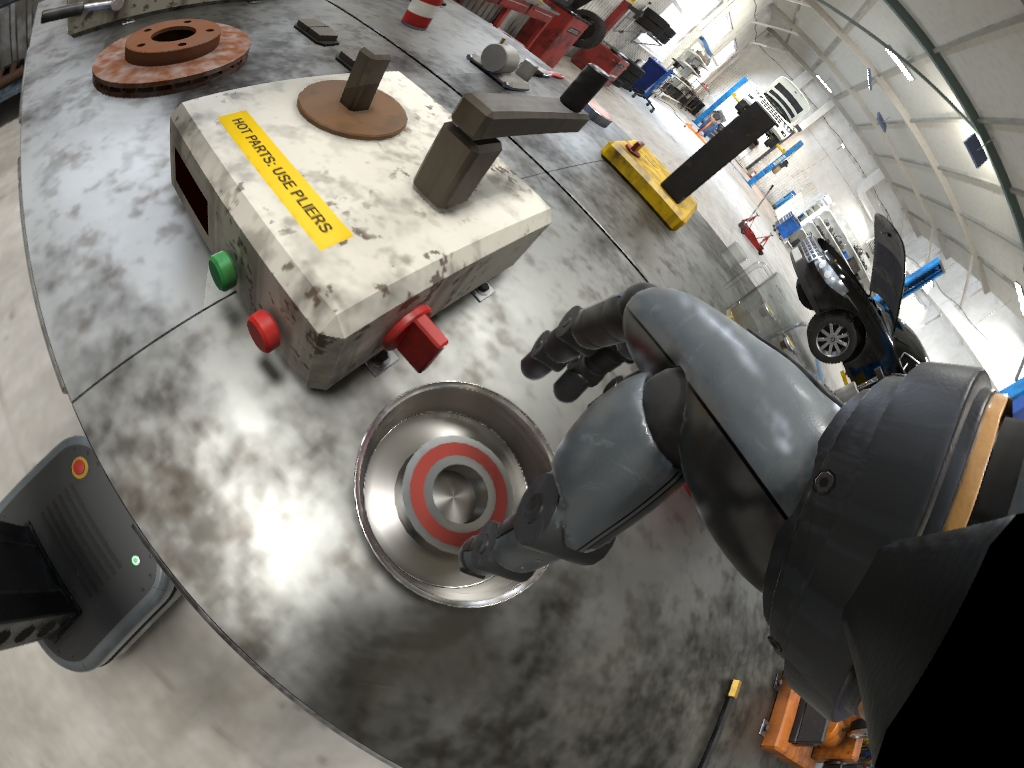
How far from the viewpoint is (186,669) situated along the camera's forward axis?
0.567 meters

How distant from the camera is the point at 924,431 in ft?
0.098

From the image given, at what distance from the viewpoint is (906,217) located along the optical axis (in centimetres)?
1064.4

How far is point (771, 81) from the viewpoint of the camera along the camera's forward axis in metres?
11.305

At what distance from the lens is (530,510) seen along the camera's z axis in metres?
0.109

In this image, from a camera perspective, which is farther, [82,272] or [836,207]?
[836,207]

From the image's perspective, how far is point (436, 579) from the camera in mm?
234

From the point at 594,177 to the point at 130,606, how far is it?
4.114ft

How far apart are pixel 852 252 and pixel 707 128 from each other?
6.309 metres

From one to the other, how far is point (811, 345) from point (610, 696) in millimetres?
5053

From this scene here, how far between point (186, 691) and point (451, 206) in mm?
1222

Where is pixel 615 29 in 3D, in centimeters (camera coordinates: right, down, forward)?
(194.2, -665.1, 516.4)

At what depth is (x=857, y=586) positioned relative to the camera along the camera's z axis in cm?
3.0

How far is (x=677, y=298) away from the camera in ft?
0.344

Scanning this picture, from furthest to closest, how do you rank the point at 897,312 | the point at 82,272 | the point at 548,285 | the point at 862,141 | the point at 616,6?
1. the point at 862,141
2. the point at 616,6
3. the point at 897,312
4. the point at 548,285
5. the point at 82,272

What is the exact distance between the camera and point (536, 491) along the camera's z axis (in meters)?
0.112

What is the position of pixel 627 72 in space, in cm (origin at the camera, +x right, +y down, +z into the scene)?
(234.7, -632.9, 608.8)

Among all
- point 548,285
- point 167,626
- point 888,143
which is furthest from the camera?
point 888,143

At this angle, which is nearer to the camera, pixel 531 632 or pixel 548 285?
pixel 531 632

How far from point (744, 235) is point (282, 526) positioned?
744.2 cm

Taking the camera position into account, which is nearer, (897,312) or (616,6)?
(897,312)

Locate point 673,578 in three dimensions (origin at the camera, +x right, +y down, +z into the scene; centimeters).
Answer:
(17.1, 20.6, 36.3)

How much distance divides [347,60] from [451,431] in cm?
58.2
